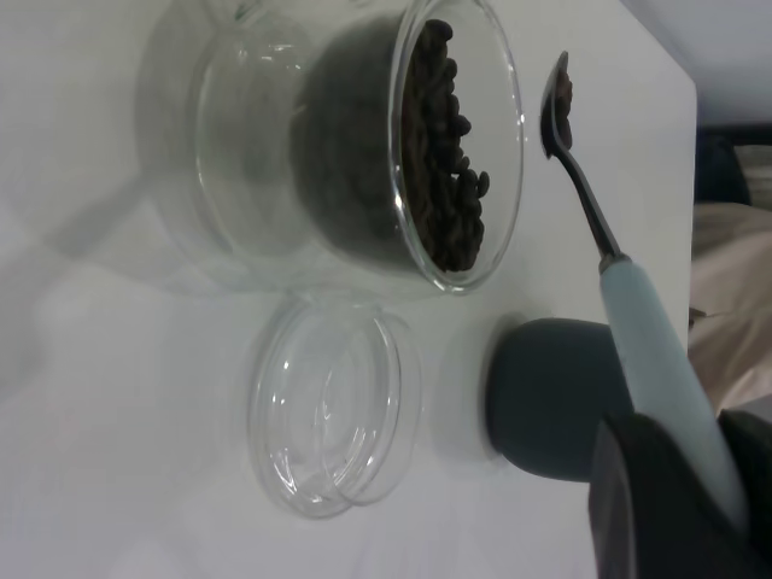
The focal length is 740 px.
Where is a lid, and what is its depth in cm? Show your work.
Pixel: (335, 401)
Opposite edges: (322, 517), (347, 306)
Size in pixels = sqrt((347 - 322)^2 + (517 - 306)^2) = 212 px
True size ≈ 8.7 cm
Distance = focal length * true size / size in pixels = 740 * 8.7 / 212 = 30.4 cm
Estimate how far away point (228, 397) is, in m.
0.253
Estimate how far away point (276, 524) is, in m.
0.279
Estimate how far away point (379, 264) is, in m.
0.213
